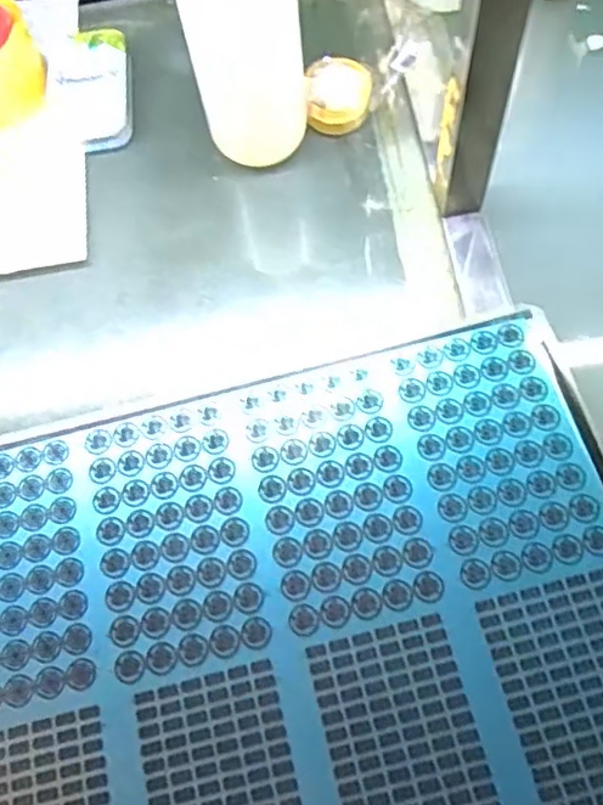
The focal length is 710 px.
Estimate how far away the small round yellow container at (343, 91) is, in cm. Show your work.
Edge pixels: (338, 56), (338, 136)
True size: about 5.9 cm
Size in pixels = 136 - 56 = 80 px
Distance from the camera = focal length * true size / size in pixels = 710 * 5.9 / 80 = 52.4 cm
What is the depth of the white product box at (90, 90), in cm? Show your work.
Edge pixels: (79, 33), (116, 149)
True size: about 9.6 cm
Size in pixels = sqrt((116 - 79)^2 + (149 - 33)^2) = 122 px
Distance from the camera = focal length * true size / size in pixels = 710 * 9.6 / 122 = 55.9 cm
